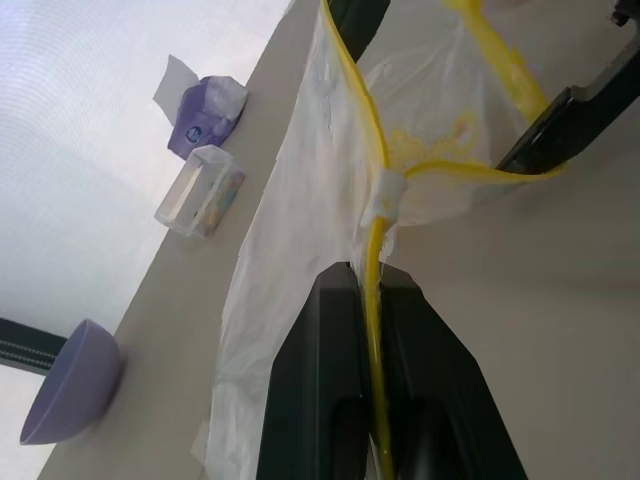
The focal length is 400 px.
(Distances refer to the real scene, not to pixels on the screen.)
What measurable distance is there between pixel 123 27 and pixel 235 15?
0.237 meters

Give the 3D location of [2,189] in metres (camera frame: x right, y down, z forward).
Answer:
(-0.563, -0.097, 0.689)

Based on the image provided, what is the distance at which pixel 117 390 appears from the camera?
44.7 cm

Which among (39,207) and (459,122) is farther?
(39,207)

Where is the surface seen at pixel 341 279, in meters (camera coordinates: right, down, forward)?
(0.004, 0.007, 0.075)

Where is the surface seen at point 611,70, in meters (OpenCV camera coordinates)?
(0.089, -0.053, 0.120)

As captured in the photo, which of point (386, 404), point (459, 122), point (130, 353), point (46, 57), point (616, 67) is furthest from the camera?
point (46, 57)

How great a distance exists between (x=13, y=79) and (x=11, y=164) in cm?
14.6

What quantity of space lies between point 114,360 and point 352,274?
18.72 inches

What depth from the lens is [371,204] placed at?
0.261 ft

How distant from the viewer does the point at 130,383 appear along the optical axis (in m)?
0.425

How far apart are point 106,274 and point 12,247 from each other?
0.531 feet

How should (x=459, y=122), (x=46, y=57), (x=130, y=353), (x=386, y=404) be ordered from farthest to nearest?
(x=46, y=57), (x=130, y=353), (x=459, y=122), (x=386, y=404)

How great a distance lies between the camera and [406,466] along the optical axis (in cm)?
6.2

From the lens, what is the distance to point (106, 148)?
765 millimetres

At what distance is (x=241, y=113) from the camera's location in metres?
0.626

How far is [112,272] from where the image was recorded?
31.21 inches

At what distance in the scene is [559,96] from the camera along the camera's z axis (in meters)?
0.131

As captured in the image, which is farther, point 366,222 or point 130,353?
point 130,353

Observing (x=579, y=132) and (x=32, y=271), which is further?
(x=32, y=271)

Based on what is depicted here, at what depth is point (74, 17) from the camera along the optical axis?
27.67 inches

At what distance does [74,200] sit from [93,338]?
1.338 feet

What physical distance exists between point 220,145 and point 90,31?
1.191ft
